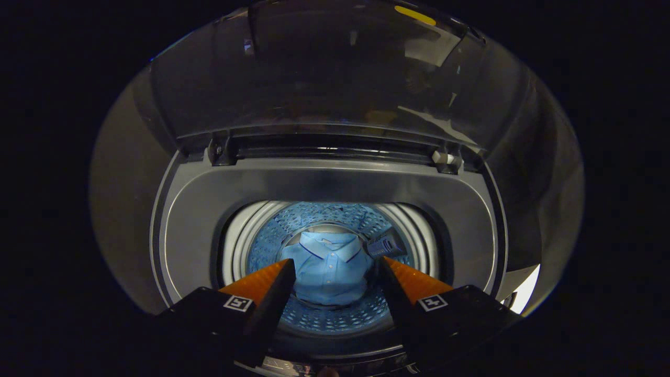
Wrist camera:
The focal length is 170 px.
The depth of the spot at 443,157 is 0.134 m.
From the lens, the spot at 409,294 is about 0.084 m away.
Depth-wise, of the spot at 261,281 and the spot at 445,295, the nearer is the spot at 445,295.
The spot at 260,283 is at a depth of 0.099 m.
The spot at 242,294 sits 0.079 m from the camera.
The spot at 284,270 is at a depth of 0.125 m.
